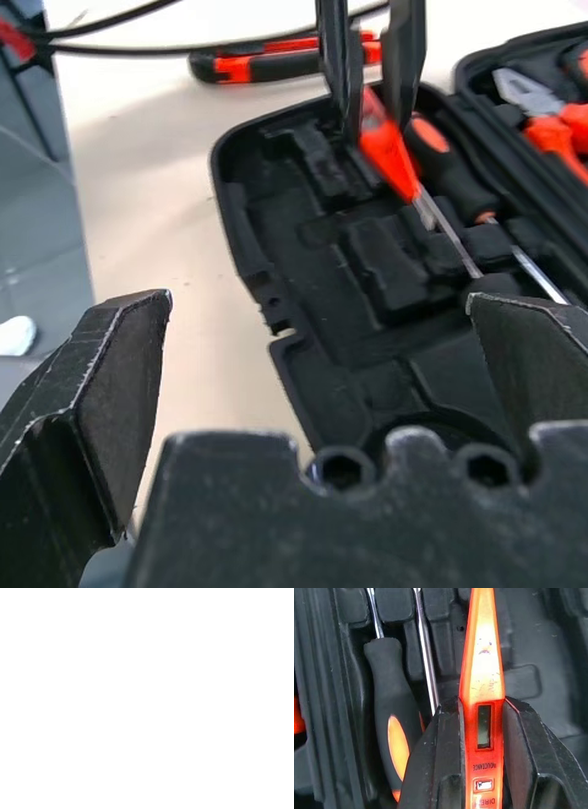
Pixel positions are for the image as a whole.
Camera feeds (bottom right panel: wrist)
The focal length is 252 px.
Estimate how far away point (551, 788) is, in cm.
6.0
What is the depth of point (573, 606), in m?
0.13
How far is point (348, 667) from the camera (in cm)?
11.9
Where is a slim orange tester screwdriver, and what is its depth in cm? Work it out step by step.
Location: (482, 681)
Edge pixels: (460, 686), (504, 685)
Size in the image = √((504 - 460)² + (686 - 685)²) = 44 px
Real size ≈ 1.6 cm
Distance from the camera = focal length × real size / size in the image = 252 × 1.6 / 44 = 9.2 cm
